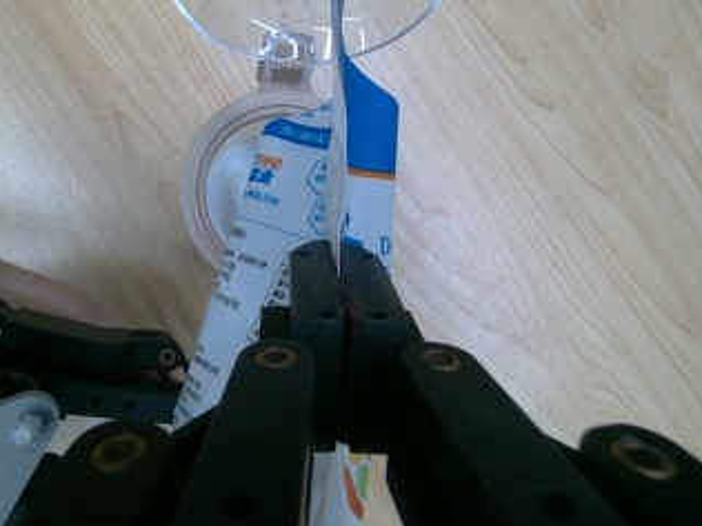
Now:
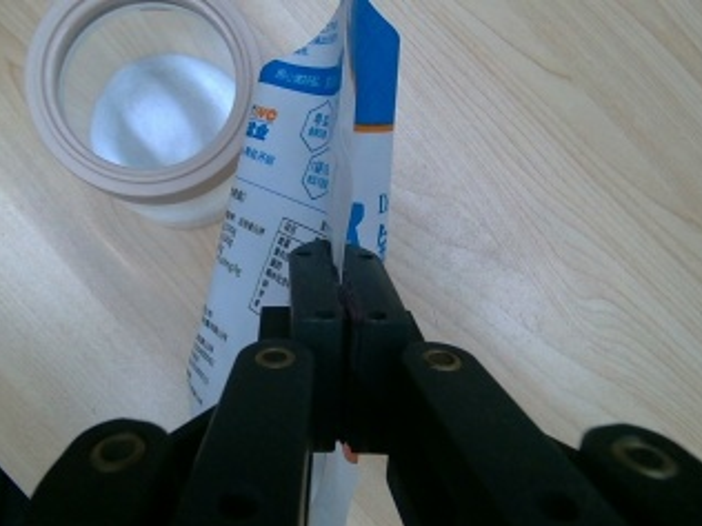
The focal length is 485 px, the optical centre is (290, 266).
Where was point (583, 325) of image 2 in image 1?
[586, 409]
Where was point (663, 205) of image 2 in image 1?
[668, 314]
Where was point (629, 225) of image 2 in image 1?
[637, 328]
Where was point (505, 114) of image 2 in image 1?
[548, 217]
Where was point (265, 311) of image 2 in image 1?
on the gripper
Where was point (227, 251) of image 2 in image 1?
moved
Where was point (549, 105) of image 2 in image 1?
[587, 214]
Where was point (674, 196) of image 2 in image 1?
[678, 307]
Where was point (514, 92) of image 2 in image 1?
[559, 199]
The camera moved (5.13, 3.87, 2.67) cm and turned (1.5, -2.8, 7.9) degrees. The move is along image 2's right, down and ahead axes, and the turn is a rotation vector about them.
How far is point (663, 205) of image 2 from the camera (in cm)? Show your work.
In image 1: (668, 314)
Lens distortion: small
With the camera's turn undone = (668, 314) rotated by (-1.5, 2.8, -7.9) degrees = (712, 273)
Parallax in y = 273 − 205 = 68 px
Pixels from centre = 273 − 266 = 7 px
Depth = (focal length × move down − pixels from centre × move ahead) ÷ parallax = (485 × 3.87 − 7 × 2.67) ÷ 68 = (1876.95 − 18.69) ÷ 68 = 1858.26 ÷ 68 = 27.3 cm
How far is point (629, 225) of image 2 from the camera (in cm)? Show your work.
In image 1: (637, 328)
Lens distortion: small
With the camera's turn undone = (637, 328) rotated by (-1.5, 2.8, -7.9) degrees = (681, 292)
Parallax in y = 292 − 225 = 67 px
Pixels from centre = 292 − 266 = 26 px
Depth = (focal length × move down − pixels from centre × move ahead) ÷ parallax = (485 × 3.87 − 26 × 2.67) ÷ 67 = (1876.95 − 69.42) ÷ 67 = 1807.53 ÷ 67 = 27.0 cm
